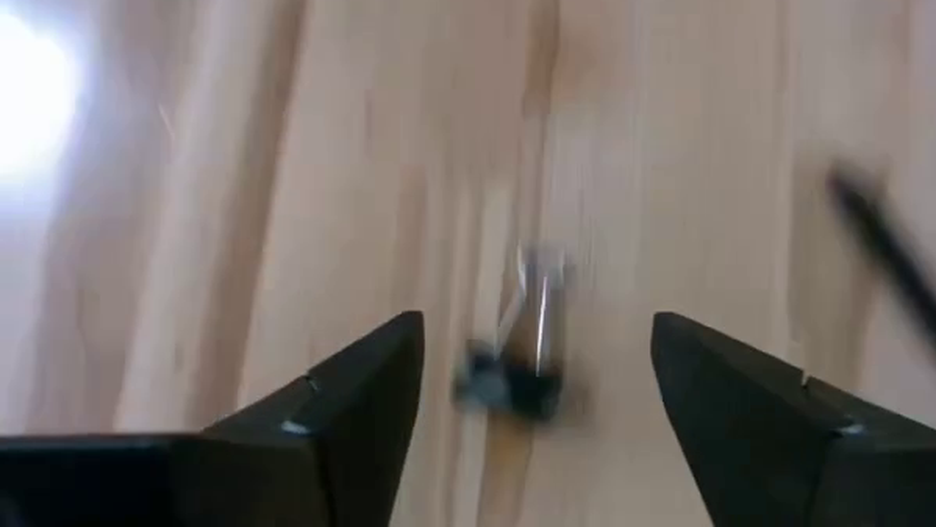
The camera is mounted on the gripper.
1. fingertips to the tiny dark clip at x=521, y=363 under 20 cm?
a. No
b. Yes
b
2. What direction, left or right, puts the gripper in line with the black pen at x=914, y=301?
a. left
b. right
b
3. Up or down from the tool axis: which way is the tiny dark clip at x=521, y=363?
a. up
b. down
b
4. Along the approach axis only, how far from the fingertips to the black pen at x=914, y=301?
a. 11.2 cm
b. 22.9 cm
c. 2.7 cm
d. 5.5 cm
d
